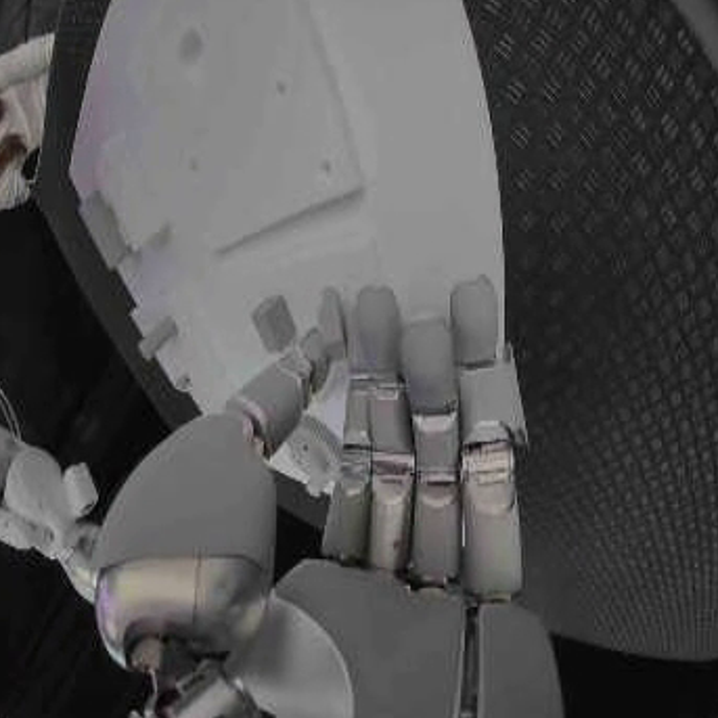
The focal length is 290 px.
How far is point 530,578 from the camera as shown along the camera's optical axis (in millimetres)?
206

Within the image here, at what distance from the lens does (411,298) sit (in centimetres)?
12.8

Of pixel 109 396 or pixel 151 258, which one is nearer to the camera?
pixel 151 258

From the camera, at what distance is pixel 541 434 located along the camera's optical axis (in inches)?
5.30

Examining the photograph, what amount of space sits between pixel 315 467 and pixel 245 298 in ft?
0.400

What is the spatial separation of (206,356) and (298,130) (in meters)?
0.199

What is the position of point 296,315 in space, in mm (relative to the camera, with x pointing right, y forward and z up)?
(-35, 155, 20)

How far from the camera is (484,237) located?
10.0 cm

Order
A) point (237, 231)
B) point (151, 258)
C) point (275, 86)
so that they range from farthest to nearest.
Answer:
1. point (151, 258)
2. point (237, 231)
3. point (275, 86)

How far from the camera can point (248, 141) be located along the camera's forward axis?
10.9 cm

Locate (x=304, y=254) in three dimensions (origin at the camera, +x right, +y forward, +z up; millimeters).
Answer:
(-26, 135, 42)

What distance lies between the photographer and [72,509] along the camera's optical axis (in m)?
0.209

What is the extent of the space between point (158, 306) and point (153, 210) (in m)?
0.091

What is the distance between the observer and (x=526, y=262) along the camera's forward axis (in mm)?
102

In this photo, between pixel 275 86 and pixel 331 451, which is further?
pixel 331 451

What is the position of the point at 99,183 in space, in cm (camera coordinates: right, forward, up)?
(-21.6, 16.3, 13.4)

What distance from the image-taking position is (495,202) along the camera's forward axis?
0.300ft

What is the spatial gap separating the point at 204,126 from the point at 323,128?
69 millimetres

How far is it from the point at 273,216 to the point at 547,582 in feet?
1.022

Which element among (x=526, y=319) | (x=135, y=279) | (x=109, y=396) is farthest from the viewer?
(x=109, y=396)

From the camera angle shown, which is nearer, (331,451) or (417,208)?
(417,208)

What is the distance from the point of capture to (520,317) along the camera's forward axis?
0.113m

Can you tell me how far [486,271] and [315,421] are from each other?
0.153 m
